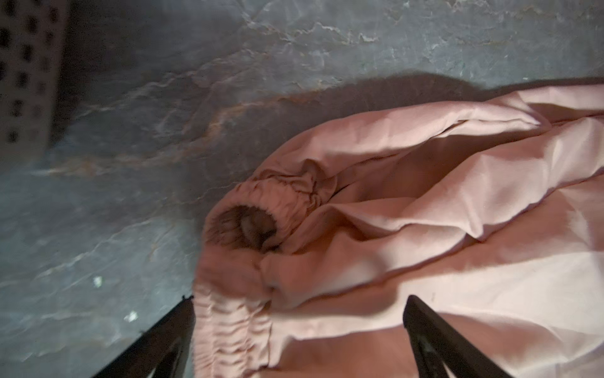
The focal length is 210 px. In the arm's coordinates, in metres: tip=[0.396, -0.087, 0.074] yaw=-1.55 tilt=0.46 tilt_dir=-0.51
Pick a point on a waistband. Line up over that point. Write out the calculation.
Waistband: at (229, 327)
Where the gripper would land: (294, 302)
Offset right in the image ≈ -0.030 m
Offset up in the image ≈ -0.015 m
Image right, in the arm's axes = (cos(yaw), sin(yaw)) = (cos(-1.55), sin(-1.55)) = (0.021, -1.000)
Image up, in the arm's axes = (-sin(yaw), cos(yaw)) = (1.000, 0.021)
Move = offset right * image right + offset up * image up = -0.030 * (0.021, -1.000) + (-0.015) * (1.000, 0.021) = (-0.016, 0.030) m
Goal = tip + move = (0.396, -0.087) + (-0.016, 0.030) = (0.380, -0.057) m
Distance to move = sqrt((-0.016)^2 + 0.030^2) = 0.034 m
Lined up before the move (within 0.02 m)? 0.034 >= 0.02, so no
